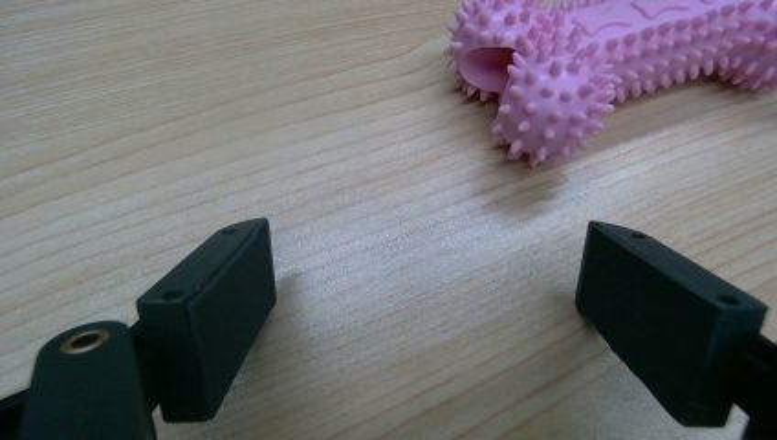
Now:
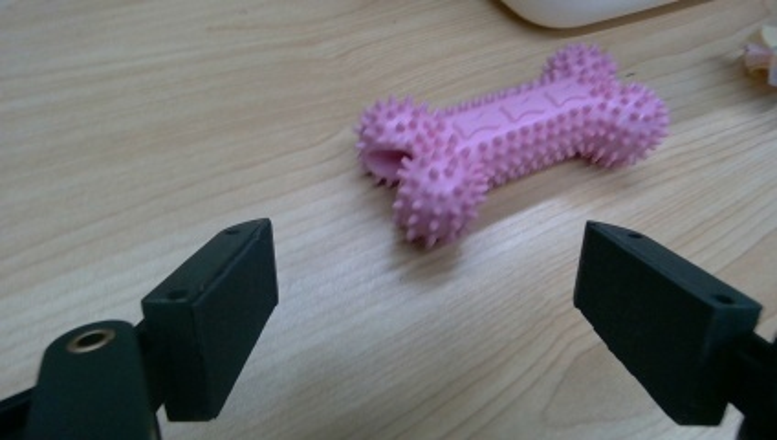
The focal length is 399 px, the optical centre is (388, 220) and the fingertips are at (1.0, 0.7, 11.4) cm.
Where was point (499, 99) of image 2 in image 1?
out of view
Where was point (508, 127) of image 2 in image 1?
[644, 24]
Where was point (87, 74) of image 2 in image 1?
out of view
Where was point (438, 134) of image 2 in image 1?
[557, 29]
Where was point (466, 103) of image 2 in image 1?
[586, 0]
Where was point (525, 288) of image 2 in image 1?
[647, 223]
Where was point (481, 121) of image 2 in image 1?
[608, 17]
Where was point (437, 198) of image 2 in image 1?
[558, 99]
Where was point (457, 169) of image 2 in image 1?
[582, 66]
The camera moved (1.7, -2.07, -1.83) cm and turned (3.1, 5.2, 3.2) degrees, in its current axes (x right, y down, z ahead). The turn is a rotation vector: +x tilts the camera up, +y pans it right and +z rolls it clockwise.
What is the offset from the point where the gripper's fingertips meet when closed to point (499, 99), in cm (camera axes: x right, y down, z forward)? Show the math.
Match in image 1: out of view, so can't triangulate
Depth ≈ 14.8 cm
Right of the camera = (x − centre x) × depth / focal length = (499 − 388) × 14.8 / 399 = 4.1 cm
Down from the camera = (y − centre y) × depth / focal length = (99 − 220) × 14.8 / 399 = -4.5 cm
Offset = (right, down, depth) − fingertips = (4.1, -4.5, 14.8) − (1.0, 0.7, 11.4) = (3.1, -5.2, 3.4) cm
Between the fingers? no
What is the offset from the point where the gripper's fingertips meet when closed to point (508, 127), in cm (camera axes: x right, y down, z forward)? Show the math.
Match in image 1: (644, 24)
Lens distortion: small
Corrected for the turn = (644, 24) rotated by (-3.1, -5.2, -3.2) degrees = (580, 47)
Disparity in y = 47 − 127 = -80 px
Pixels from centre = 47 − 220 = -173 px
Depth = (focal length × move down − pixels from centre × move ahead) / disparity = (399 × (-2.07) − (-173) × (-1.83)) / (-80) = (-825.93 − 316.59) / (-80) = -1142.52 / (-80) = 14.3 cm
Right of the camera = (x − centre x) × depth / focal length = (508 − 388) × 14.3 / 399 = 4.3 cm
Down from the camera = (y − centre y) × depth / focal length = (127 − 220) × 14.3 / 399 = -3.3 cm
Offset = (right, down, depth) − fingertips = (4.3, -3.3, 14.3) − (1.0, 0.7, 11.4) = (3.3, -4.0, 2.9) cm
Between the fingers? no
